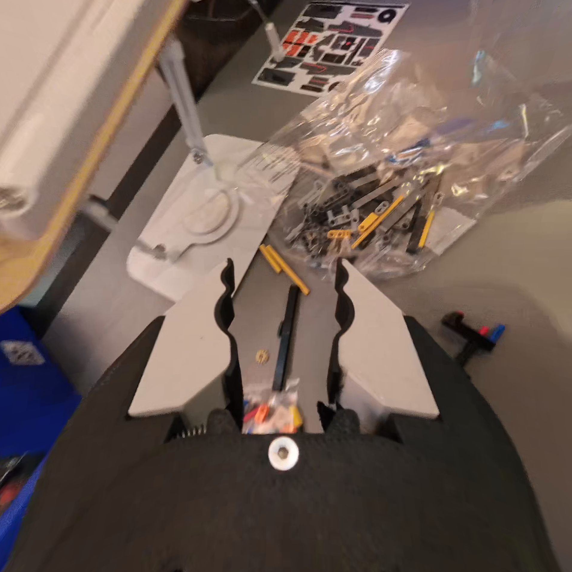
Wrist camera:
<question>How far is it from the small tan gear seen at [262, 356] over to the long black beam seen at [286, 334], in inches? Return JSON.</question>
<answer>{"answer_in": 1.3}</answer>
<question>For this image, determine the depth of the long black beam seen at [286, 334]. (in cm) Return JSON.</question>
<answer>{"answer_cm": 22.9}</answer>
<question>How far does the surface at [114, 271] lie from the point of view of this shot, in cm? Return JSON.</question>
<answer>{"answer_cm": 32.3}</answer>
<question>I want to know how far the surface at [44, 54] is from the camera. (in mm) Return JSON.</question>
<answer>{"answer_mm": 117}</answer>
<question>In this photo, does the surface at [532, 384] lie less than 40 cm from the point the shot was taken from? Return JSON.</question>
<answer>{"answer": true}</answer>
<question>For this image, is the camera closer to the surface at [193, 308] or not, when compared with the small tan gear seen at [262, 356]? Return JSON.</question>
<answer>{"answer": true}</answer>
